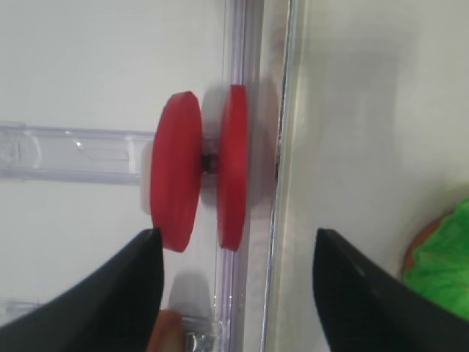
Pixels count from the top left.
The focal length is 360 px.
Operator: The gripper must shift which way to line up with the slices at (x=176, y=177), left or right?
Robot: left
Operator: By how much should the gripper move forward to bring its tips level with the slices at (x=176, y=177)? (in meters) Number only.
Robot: 0.039
